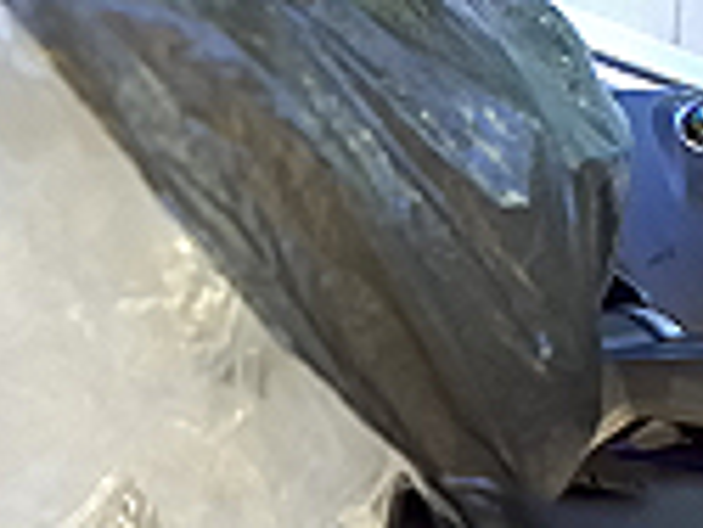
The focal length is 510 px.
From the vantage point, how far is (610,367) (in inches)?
9.81

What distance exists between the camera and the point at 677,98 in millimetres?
579

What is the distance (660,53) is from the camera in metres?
0.971

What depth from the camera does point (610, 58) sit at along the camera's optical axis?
937 mm

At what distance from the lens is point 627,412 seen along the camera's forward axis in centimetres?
24.7

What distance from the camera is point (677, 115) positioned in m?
0.574

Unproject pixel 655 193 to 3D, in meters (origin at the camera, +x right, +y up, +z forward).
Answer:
(0.328, 0.076, 0.549)

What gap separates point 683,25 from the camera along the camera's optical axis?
1002 millimetres

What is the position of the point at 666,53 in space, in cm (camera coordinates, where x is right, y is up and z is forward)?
(60.5, 40.6, 97.5)

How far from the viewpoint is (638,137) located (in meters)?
0.548

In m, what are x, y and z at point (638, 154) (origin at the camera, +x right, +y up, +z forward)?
(0.302, 0.116, 0.536)

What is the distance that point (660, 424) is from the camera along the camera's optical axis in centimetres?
24.3
